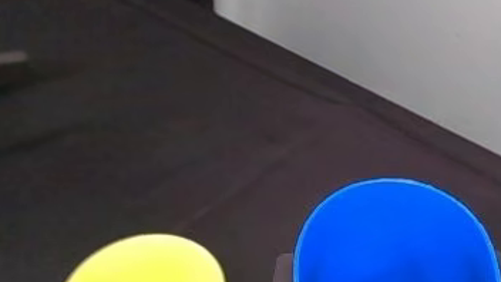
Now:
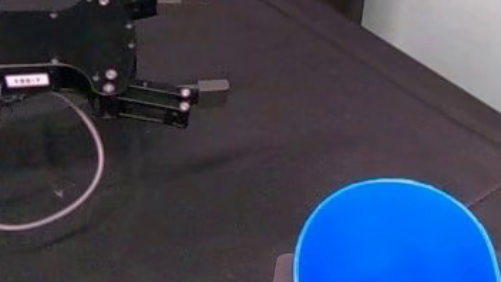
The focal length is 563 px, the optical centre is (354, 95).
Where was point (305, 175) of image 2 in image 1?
[134, 144]
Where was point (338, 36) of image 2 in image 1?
[175, 17]
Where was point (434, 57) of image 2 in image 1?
[293, 36]
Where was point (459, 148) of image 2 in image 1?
[288, 105]
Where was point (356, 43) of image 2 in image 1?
[193, 22]
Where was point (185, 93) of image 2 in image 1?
out of view
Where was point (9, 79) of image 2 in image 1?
out of view
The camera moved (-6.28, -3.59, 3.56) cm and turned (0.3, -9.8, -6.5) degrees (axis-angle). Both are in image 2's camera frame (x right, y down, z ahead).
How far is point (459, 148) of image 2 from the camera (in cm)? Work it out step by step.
In image 1: (288, 105)
Lens distortion: small
With the camera's turn undone = (288, 105) rotated by (-0.3, 9.8, 6.5) degrees = (384, 106)
Parallax in x = 384 - 459 = -75 px
Pixels from centre = 384 - 354 = 30 px
Depth = (focal length · move right - pixels from centre · move ahead) / parallax = (563 · (-6.28) - 30 · 3.56) / (-75) = (-3535.64 - 106.8) / (-75) = -3642.44 / (-75) = 48.6 cm
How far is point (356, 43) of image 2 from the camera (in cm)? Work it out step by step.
In image 1: (193, 22)
Lens distortion: small
With the camera's turn undone = (193, 22) rotated by (-0.3, 9.8, 6.5) degrees = (302, 15)
Parallax in x = 302 - 356 = -54 px
Pixels from centre = 302 - 354 = -52 px
Depth = (focal length · move right - pixels from centre · move ahead) / parallax = (563 · (-6.28) - (-52) · 3.56) / (-54) = (-3535.64 - (-185.12)) / (-54) = -3350.52 / (-54) = 62.0 cm
